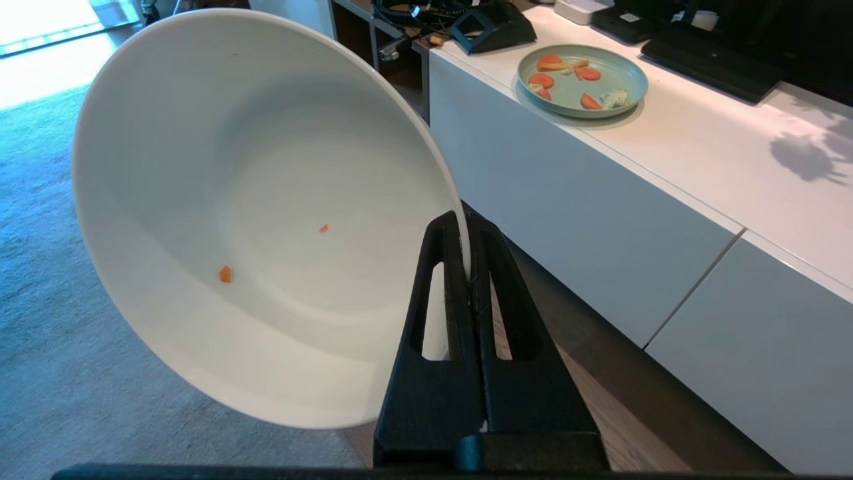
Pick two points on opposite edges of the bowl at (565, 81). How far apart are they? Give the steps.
Physical size ≈ 18.8 cm
Opposite edges: (521, 81), (647, 81)
Apparent size = 647 - 521 = 126 px
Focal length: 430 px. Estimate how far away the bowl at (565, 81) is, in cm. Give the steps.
Distance = focal length * physical size / apparent size = 430 * 18.8 / 126 = 64.2 cm
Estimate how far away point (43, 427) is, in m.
0.757
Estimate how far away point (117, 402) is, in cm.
78.4
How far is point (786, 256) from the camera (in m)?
0.469
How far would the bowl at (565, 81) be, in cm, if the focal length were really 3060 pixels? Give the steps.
Distance = focal length * physical size / apparent size = 3060 * 18.8 / 126 = 456.6 cm
